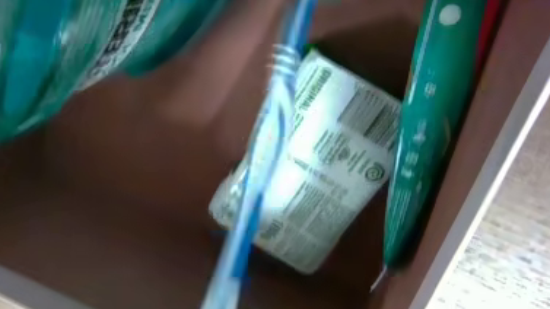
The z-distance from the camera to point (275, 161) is 19.4 cm.
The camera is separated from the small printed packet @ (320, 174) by 19.4 cm.
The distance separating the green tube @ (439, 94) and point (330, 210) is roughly 6.5 cm.
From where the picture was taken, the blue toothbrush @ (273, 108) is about 18.8 cm away.
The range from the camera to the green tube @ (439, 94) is 15.7 cm.
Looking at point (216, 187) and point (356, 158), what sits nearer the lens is point (356, 158).
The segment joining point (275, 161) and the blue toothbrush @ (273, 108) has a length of 2.1 cm.
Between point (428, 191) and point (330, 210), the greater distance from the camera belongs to point (330, 210).
